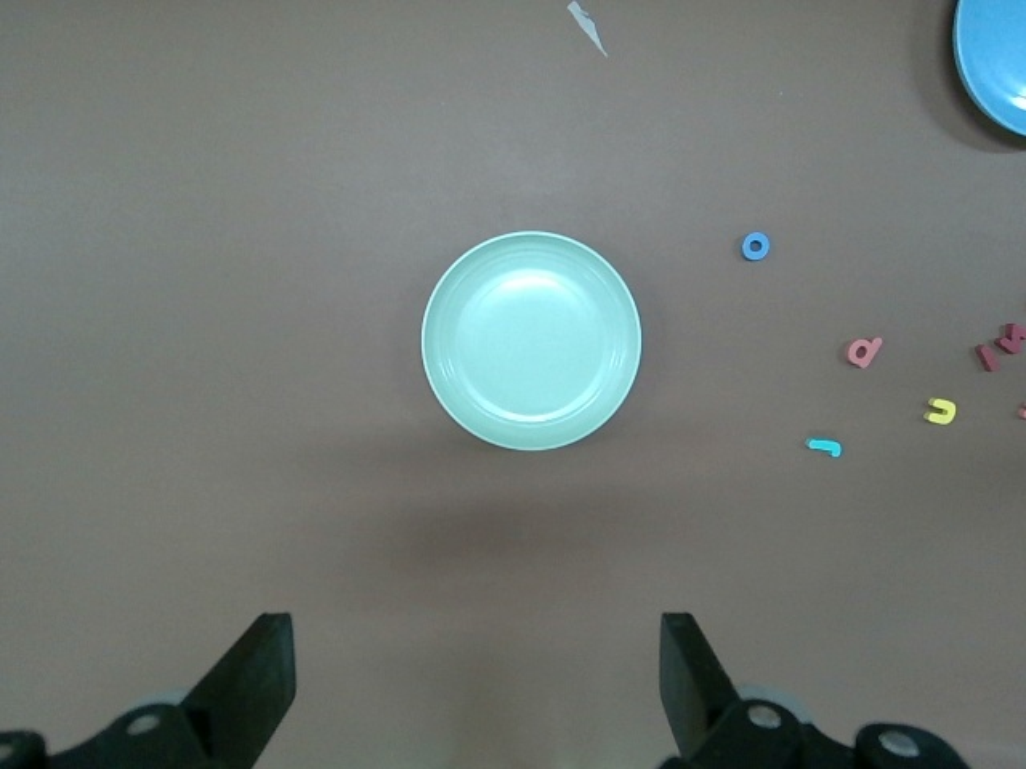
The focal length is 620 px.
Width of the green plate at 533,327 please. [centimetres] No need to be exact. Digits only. 20
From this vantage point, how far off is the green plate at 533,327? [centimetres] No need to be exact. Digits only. 58
